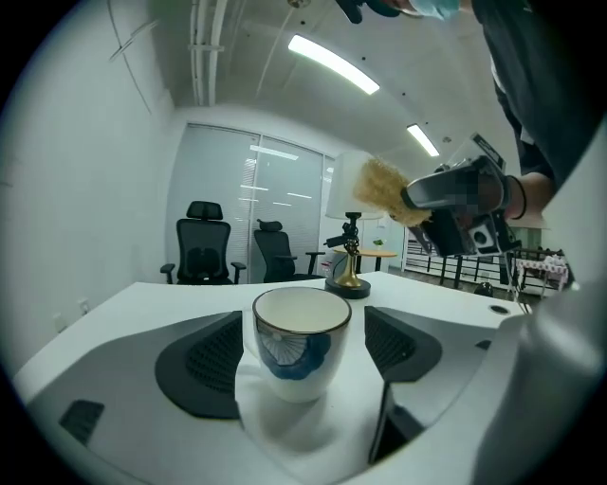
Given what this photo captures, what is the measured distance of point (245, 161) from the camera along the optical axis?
1.774 m

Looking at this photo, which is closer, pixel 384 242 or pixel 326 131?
pixel 326 131

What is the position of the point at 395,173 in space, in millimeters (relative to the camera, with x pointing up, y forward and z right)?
(65, 117, 85)

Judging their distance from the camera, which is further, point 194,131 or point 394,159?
point 394,159

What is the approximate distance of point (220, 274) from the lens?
4.254ft

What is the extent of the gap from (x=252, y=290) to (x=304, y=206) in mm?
2007

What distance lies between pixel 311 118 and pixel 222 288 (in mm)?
3004

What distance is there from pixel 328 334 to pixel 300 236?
7.083 ft

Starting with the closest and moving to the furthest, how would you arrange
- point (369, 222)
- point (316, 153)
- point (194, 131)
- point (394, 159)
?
point (194, 131) → point (316, 153) → point (369, 222) → point (394, 159)

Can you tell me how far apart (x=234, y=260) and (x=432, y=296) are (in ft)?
6.599

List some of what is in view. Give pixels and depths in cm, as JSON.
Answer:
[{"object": "cup", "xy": [302, 343], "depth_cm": 7.9}]

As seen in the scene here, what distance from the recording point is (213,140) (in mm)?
1538

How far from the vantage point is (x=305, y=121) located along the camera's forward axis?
2.111 meters

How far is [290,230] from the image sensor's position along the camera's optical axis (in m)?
2.160

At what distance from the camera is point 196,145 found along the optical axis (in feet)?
4.733

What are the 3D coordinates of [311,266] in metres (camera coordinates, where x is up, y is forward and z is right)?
(-0.310, 1.727, 0.070)

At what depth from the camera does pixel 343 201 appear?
0.327m

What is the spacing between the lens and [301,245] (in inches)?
88.69
